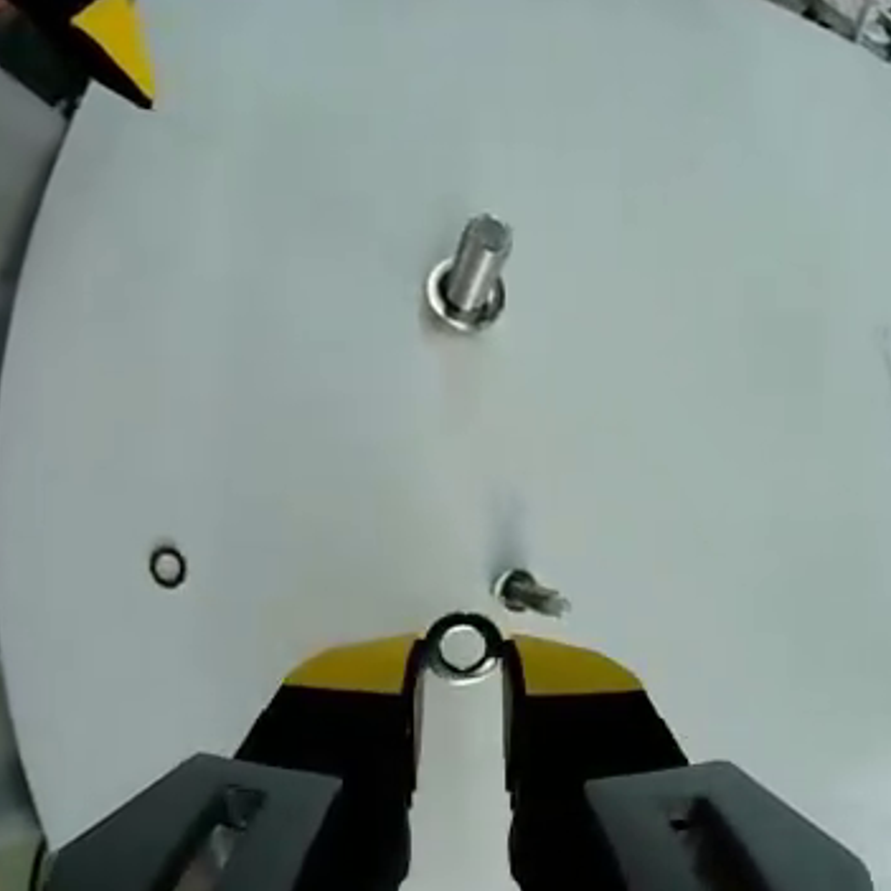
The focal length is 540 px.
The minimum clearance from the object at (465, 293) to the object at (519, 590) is 103 mm.
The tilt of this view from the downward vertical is 13 deg.
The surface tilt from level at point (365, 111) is 0 deg.
